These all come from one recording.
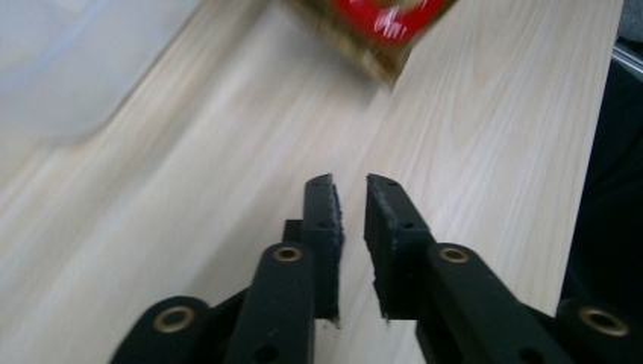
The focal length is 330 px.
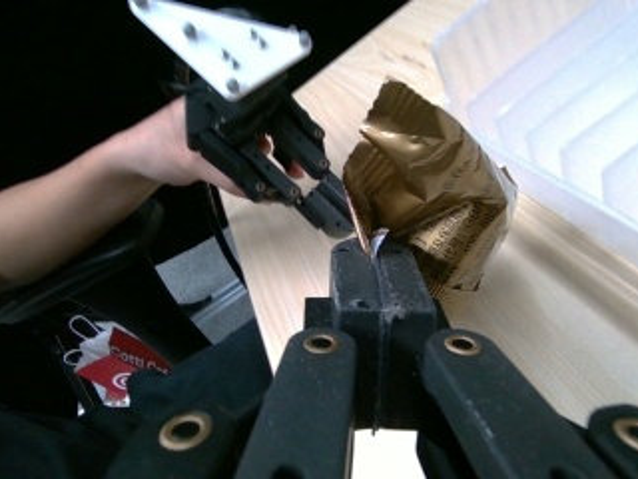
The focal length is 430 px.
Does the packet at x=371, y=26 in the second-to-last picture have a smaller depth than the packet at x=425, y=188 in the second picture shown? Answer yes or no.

no

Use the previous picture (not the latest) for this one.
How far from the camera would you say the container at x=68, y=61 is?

roughly 14.2 cm

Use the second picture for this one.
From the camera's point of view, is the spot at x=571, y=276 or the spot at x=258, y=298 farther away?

the spot at x=258, y=298

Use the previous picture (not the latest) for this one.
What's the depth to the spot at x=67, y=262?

roughly 12.3 cm

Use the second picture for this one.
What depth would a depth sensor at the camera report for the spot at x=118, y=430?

roughly 38.1 cm

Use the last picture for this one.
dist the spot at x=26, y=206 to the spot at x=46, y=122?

roughly 59.1 cm

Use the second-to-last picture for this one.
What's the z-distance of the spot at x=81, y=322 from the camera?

roughly 11.8 cm

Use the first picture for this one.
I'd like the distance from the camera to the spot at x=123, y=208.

roughly 13.1 cm

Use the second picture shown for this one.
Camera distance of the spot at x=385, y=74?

roughly 46.9 cm

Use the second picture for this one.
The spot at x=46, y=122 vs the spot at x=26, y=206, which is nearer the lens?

the spot at x=26, y=206

